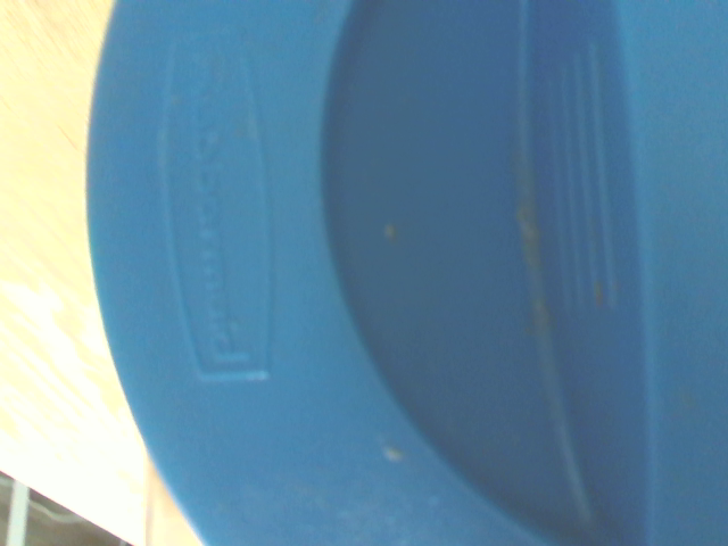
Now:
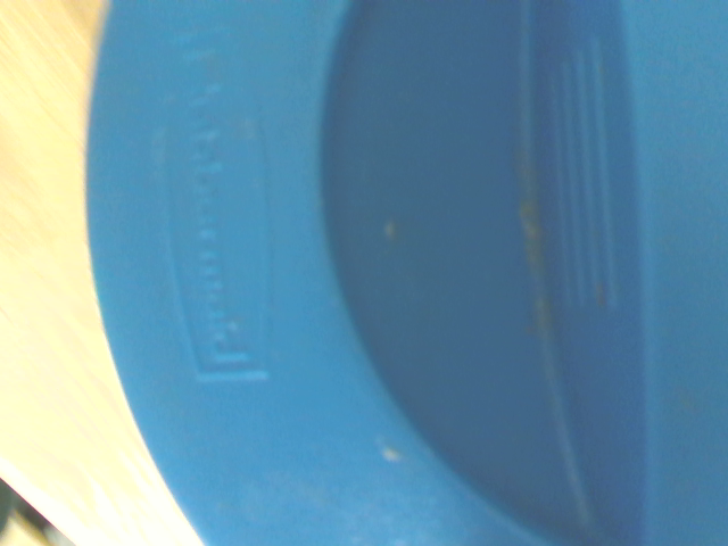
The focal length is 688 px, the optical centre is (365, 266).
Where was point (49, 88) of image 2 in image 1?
out of view
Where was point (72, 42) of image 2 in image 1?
out of view
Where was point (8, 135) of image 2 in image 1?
out of view
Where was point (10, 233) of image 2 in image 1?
out of view
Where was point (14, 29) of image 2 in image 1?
out of view
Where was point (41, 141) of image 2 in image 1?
out of view
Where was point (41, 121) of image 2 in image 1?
out of view
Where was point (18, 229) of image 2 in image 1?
out of view
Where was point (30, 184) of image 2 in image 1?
out of view
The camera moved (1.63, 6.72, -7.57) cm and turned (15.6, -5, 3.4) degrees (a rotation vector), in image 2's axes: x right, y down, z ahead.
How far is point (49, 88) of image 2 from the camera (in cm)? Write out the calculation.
In image 1: out of view, so can't triangulate
Depth ≈ 35.6 cm
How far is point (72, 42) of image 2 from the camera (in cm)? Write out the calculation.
In image 1: out of view, so can't triangulate
Depth ≈ 34.6 cm
